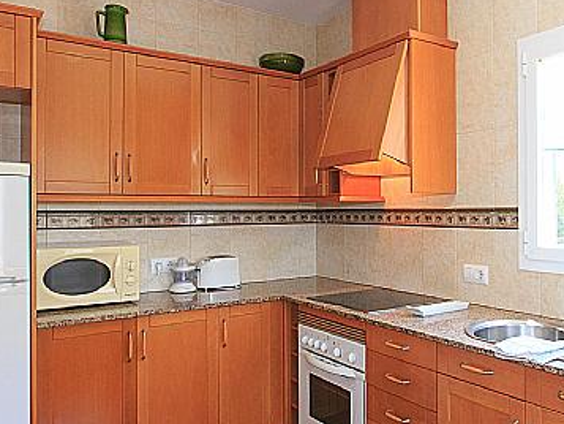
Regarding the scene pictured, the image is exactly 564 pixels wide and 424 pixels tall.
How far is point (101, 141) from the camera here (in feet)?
10.7

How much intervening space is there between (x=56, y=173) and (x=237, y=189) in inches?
38.3

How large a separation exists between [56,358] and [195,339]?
2.11ft

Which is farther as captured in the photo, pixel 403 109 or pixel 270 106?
pixel 270 106

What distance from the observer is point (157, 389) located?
3125 millimetres

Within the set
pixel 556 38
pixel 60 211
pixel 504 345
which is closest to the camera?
pixel 504 345

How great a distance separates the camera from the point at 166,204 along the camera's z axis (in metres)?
3.75

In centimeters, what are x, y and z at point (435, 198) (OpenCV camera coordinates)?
(83, -7, 317)

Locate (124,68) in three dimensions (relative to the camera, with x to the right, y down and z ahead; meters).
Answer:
(-0.81, -0.75, 3.33)

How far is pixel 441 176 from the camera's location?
300cm

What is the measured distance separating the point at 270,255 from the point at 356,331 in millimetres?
1385

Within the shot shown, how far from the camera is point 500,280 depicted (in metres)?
2.77

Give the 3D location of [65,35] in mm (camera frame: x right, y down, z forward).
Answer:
(-1041, -868, 3159)

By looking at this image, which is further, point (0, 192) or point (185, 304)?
point (185, 304)

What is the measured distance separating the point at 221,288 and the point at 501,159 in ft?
6.02

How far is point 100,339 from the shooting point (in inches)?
118

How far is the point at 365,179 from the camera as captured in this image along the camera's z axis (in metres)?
3.46

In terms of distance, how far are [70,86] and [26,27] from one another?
414 millimetres

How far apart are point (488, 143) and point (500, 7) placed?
0.65 meters

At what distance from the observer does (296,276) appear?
4.23m

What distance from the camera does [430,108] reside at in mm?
2966

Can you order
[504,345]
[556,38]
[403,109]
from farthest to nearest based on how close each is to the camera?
[403,109] > [556,38] > [504,345]

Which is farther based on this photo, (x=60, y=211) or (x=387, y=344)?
(x=60, y=211)
